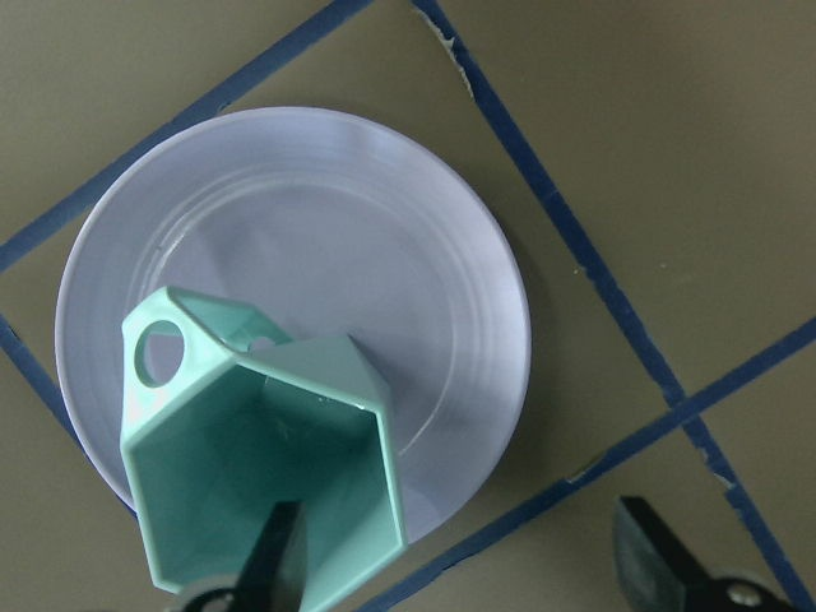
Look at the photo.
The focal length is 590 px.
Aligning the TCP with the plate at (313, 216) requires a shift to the left.
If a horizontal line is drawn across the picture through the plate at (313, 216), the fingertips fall below it.
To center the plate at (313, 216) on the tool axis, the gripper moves 5.9 cm to the left and 8.8 cm up.
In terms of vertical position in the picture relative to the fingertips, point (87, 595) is further down.
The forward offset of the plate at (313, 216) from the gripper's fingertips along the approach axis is 12.7 cm.
